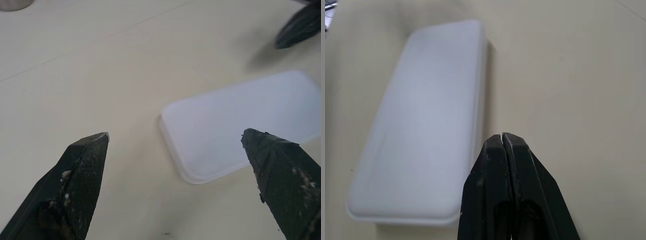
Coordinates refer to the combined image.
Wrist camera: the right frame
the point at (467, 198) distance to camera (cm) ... 6.0
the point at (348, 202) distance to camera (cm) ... 13.3
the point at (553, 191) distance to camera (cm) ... 6.1
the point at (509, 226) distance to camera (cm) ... 6.0
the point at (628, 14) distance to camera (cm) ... 21.6
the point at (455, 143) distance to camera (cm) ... 13.4
